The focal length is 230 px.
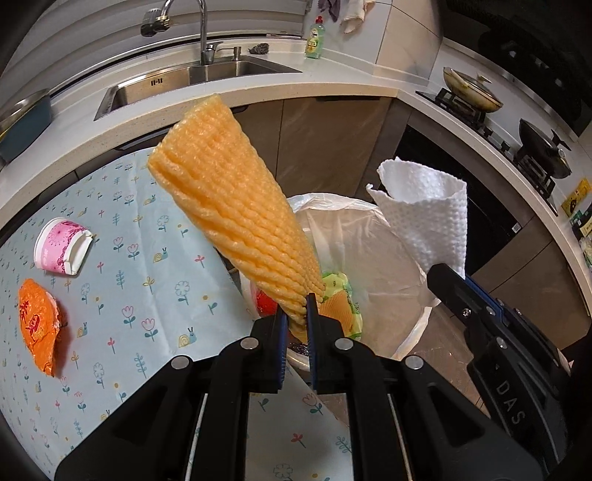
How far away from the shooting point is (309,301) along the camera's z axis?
0.352 feet

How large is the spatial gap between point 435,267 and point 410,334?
6.03 inches

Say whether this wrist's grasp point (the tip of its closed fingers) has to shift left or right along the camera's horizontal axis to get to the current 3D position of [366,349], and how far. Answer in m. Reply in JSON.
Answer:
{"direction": "right", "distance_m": 0.026}

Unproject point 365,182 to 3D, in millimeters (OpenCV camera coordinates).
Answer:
(335, -283, 1050)

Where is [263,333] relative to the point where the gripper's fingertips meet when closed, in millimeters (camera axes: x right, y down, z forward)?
(-13, 3, -44)

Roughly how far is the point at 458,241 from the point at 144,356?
0.841 feet

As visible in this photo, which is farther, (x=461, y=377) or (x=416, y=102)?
(x=461, y=377)

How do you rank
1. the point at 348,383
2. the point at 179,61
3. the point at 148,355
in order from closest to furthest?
the point at 348,383, the point at 148,355, the point at 179,61

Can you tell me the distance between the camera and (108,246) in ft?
0.695

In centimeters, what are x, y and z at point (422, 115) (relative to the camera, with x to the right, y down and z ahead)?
(46.0, -45.6, 65.0)

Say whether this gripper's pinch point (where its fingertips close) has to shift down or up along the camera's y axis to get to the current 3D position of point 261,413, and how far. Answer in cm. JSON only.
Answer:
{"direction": "down", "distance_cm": 10.6}

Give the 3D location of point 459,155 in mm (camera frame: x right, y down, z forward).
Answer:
(569, -298, 606)

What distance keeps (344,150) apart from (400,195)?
0.757m

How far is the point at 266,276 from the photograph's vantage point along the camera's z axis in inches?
3.51

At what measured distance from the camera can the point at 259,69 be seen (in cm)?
61.5

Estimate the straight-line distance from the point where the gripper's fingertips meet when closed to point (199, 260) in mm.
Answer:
136

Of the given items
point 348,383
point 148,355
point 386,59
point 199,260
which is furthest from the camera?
point 386,59

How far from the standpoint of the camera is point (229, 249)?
0.077 m

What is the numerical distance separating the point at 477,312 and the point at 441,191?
2.67 inches

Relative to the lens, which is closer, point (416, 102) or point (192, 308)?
point (192, 308)

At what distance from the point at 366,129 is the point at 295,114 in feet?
1.217

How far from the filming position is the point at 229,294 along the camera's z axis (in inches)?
8.14

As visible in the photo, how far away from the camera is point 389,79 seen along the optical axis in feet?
2.463

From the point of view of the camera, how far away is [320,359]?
0.238 feet

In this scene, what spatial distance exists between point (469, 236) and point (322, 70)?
2.670 ft

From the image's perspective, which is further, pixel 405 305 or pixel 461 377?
pixel 461 377

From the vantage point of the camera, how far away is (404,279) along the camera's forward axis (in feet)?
1.033
